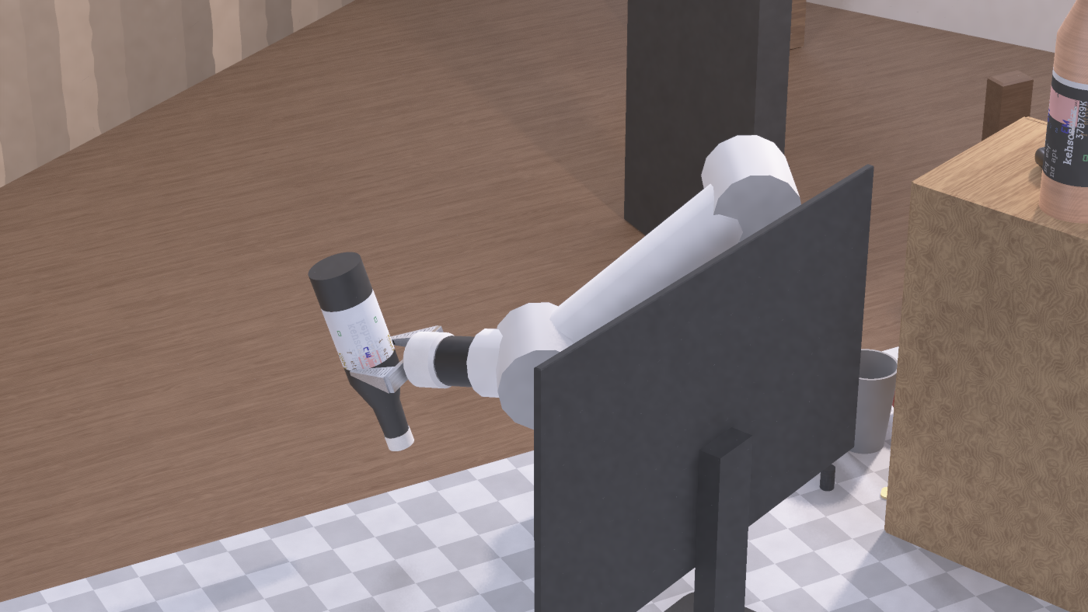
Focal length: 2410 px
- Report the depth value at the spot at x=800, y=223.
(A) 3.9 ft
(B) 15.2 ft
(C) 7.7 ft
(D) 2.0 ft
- C
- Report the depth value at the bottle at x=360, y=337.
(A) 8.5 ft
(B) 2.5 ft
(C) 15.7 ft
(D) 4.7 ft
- A
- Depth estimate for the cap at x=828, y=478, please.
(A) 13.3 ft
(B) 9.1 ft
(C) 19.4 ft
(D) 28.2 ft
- B
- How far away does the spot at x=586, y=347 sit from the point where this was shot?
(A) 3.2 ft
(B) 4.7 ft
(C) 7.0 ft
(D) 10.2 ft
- C
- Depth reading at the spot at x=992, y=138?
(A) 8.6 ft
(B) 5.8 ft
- A
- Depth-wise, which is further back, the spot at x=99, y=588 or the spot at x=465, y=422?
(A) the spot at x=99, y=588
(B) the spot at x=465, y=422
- B
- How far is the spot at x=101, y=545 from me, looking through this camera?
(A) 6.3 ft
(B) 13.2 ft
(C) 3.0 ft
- B
